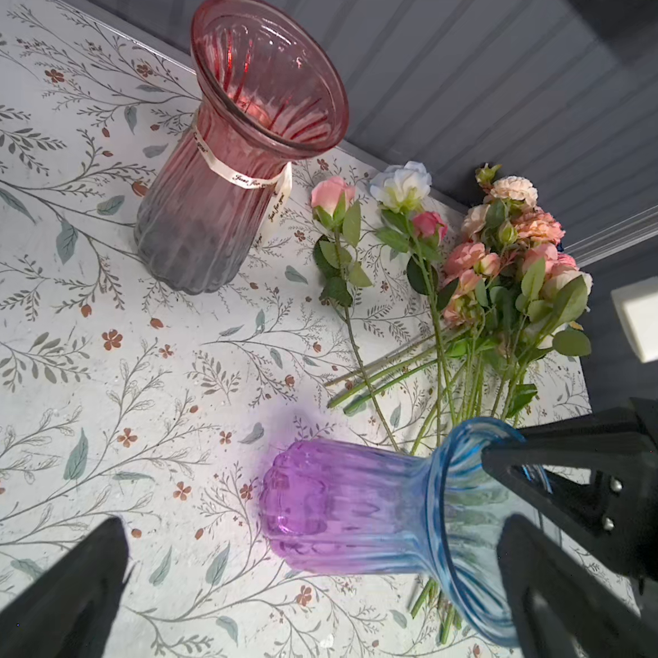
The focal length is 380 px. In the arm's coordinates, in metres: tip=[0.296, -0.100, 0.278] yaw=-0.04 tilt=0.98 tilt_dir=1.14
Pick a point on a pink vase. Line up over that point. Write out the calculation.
Pink vase: pixel (273, 115)
Going straight down, the gripper lands at: (145, 513)
Error right in the picture: about 0.018 m
Error up in the picture: about 0.240 m
Picture right, in the arm's axes = (cos(yaw), sin(yaw)) = (cos(-0.04), sin(-0.04)) = (0.999, -0.040)
Picture up, in the arm's axes = (-sin(yaw), cos(yaw)) = (0.040, 0.999)
Move = error right * picture right + error up * picture up = 0.018 * (0.999, -0.040) + 0.240 * (0.040, 0.999) = (0.028, 0.239) m
Target = tip + move = (0.296, -0.100) + (0.028, 0.239) = (0.324, 0.139) m
Distance to move = sqrt(0.028^2 + 0.239^2) = 0.241 m
Already lined up (within 0.02 m)? 0.241 >= 0.02, so no
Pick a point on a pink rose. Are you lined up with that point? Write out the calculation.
Pink rose: pixel (333, 188)
Going straight down, the gripper lands at: (145, 513)
Error right in the picture: about 0.154 m
Error up in the picture: about 0.338 m
Picture right, in the arm's axes = (cos(yaw), sin(yaw)) = (cos(-0.04), sin(-0.04)) = (0.999, -0.040)
Picture up, in the arm's axes = (-sin(yaw), cos(yaw)) = (0.040, 0.999)
Move = error right * picture right + error up * picture up = 0.154 * (0.999, -0.040) + 0.338 * (0.040, 0.999) = (0.167, 0.332) m
Target = tip + move = (0.296, -0.100) + (0.167, 0.332) = (0.463, 0.232) m
Distance to move = sqrt(0.167^2 + 0.332^2) = 0.372 m
Lined up (within 0.02 m)? 0.372 >= 0.02, so no
